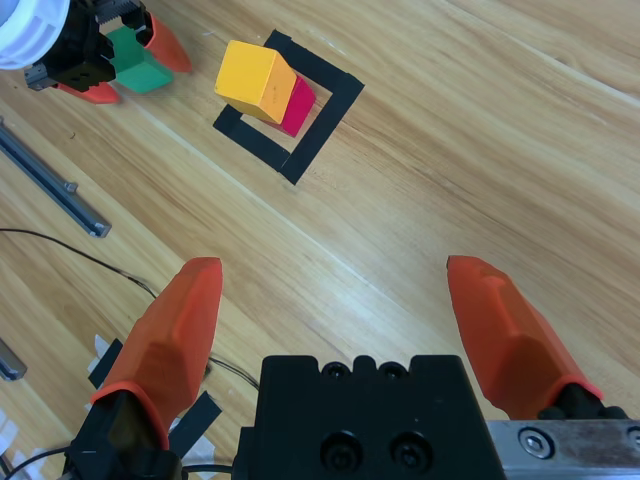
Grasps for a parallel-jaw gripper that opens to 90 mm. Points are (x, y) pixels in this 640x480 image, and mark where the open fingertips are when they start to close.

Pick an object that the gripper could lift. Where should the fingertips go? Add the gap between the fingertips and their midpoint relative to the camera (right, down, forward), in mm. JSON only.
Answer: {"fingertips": [[250, 142], [273, 39]], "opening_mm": 79, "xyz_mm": [-44, -119, 296]}

